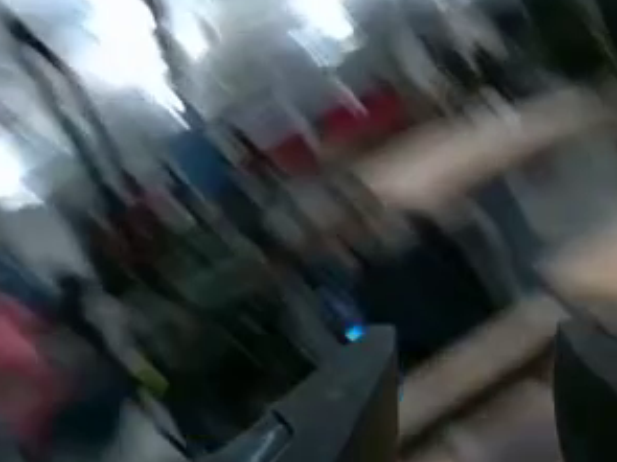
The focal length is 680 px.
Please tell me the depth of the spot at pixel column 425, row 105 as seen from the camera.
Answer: Approximately 332.4 centimeters
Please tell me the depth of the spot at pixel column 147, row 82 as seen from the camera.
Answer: Approximately 375.0 centimeters
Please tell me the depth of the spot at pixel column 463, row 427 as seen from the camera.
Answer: Approximately 61.3 centimeters
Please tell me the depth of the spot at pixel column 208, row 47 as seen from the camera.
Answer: Approximately 375.6 centimeters
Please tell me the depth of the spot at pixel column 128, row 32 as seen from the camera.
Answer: Approximately 368.3 centimeters
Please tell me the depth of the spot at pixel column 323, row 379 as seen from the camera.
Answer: Approximately 8.1 centimeters
